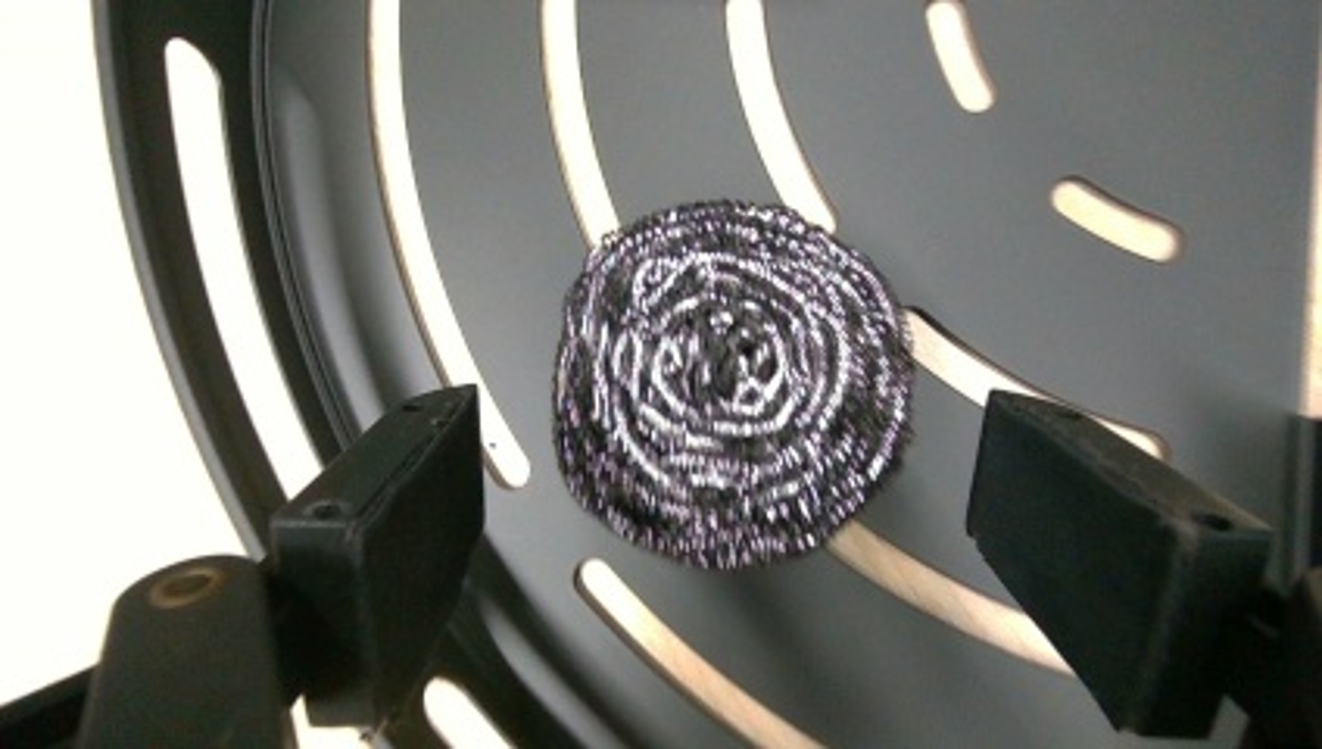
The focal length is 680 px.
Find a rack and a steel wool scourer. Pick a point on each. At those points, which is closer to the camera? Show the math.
Rack: pixel (1095, 95), depth ≈ 13.3 cm
Steel wool scourer: pixel (734, 404), depth ≈ 9.9 cm
Comparison: 9.9 < 13.3
Closer to the camera: steel wool scourer
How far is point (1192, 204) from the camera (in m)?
0.130
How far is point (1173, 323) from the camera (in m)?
0.129
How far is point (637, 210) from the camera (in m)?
0.143
